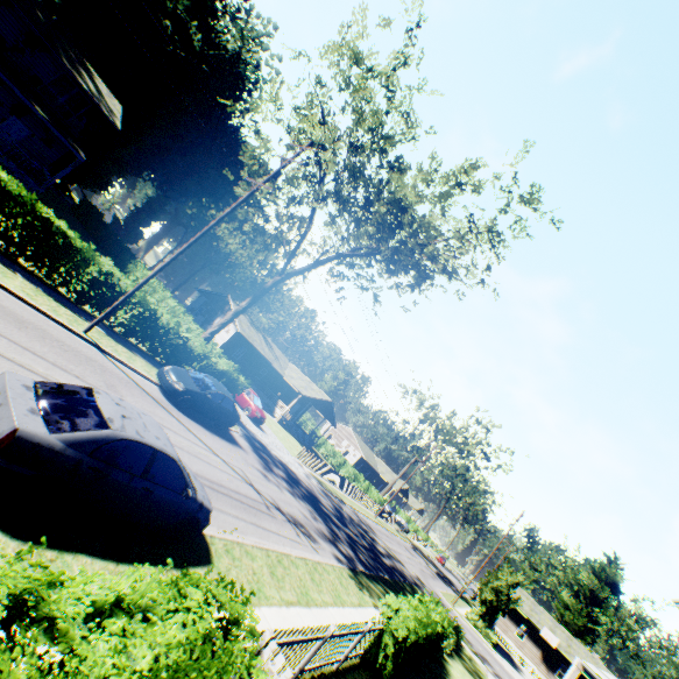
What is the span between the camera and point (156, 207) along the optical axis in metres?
69.3

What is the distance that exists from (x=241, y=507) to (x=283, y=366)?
38.4 meters

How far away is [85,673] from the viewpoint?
2.52 m

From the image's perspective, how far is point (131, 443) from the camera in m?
6.24

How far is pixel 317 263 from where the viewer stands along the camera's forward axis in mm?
24946

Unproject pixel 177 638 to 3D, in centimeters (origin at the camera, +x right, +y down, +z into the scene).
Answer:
(-147, 273, 342)

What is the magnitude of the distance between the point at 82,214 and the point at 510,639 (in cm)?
7663

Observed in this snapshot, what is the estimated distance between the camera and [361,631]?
897 centimetres

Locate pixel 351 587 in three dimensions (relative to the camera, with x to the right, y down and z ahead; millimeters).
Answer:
(488, 9864, 14775)

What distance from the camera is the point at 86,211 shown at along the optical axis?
51351 mm

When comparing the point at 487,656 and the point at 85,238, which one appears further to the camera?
the point at 85,238

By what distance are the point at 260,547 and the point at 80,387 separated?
7.14 metres

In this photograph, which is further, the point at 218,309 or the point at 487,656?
the point at 218,309

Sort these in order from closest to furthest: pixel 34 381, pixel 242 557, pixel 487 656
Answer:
pixel 34 381 → pixel 242 557 → pixel 487 656

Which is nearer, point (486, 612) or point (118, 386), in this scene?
point (118, 386)

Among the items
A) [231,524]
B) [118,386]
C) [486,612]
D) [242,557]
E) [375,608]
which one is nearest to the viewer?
[242,557]

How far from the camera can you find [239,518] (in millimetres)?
11749

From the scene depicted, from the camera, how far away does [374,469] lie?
247 feet

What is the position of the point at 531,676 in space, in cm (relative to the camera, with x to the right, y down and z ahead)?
(2206, 3855, 4203)

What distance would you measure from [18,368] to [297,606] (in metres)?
8.91

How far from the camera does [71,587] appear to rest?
2.98 metres

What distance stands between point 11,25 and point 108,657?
36.2 m

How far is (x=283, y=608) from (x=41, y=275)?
635 inches
